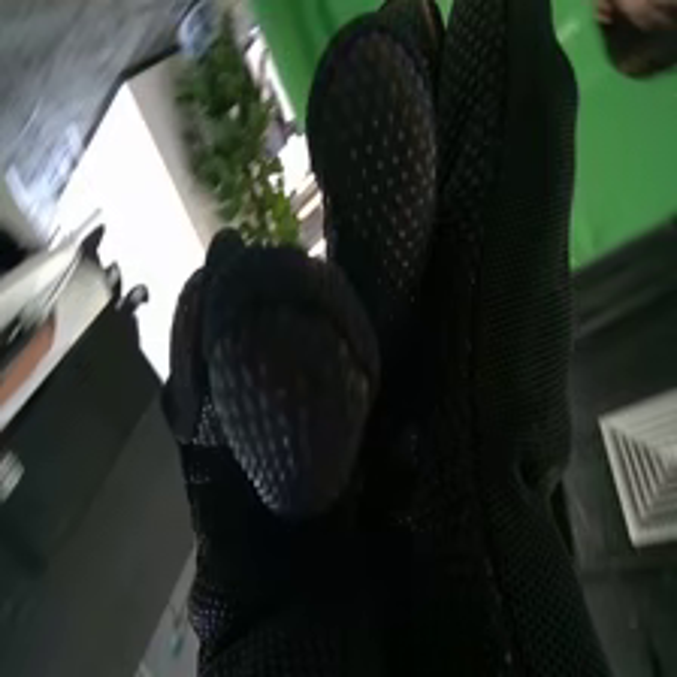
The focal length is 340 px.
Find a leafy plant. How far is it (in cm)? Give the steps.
Location: (243, 128)
Edge pixels: (184, 146), (269, 126)
Size in pixels = √((269 - 184)² + (146 - 126)²) = 87 px
Actual size ≈ 76.2 cm
Depth = focal length × actual size / size in pixels = 340 × 76.2 / 87 = 297.8 cm
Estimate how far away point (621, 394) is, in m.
2.517
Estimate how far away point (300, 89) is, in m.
1.436
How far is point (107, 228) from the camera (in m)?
3.024
